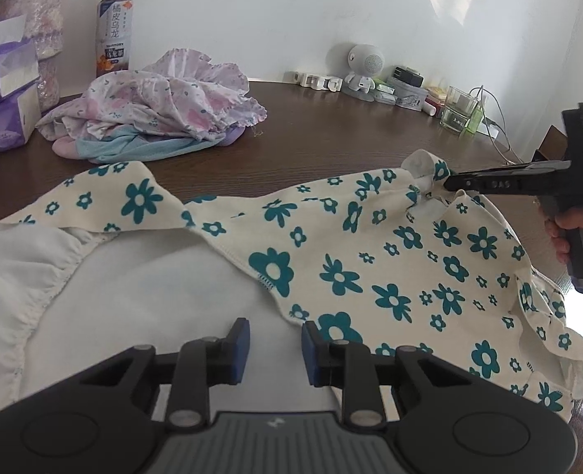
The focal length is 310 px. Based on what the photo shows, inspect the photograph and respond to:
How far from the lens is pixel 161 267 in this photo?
183mm

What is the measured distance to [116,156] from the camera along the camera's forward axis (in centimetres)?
26.3

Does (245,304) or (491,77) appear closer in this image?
(245,304)

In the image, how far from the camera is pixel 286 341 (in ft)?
0.550

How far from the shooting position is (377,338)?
18.1 centimetres

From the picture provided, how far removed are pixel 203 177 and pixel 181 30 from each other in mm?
398

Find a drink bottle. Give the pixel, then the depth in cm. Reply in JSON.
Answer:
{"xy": [114, 31], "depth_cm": 35.1}

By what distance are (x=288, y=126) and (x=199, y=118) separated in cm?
15.2

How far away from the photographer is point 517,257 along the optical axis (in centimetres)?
22.6

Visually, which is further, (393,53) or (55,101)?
(393,53)

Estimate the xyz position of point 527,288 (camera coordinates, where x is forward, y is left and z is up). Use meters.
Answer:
(0.213, -0.213, -0.042)

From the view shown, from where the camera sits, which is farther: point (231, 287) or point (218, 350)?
point (231, 287)

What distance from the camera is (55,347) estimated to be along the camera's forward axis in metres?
0.126

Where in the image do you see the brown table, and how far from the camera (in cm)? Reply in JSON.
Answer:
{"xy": [318, 130], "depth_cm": 42.8}

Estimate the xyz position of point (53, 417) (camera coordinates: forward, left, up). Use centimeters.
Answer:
(4.5, 5.4, -4.0)

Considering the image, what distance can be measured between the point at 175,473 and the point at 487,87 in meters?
1.267

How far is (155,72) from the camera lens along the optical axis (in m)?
0.386

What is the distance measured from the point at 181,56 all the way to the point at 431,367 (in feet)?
1.541

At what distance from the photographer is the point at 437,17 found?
2.033 ft
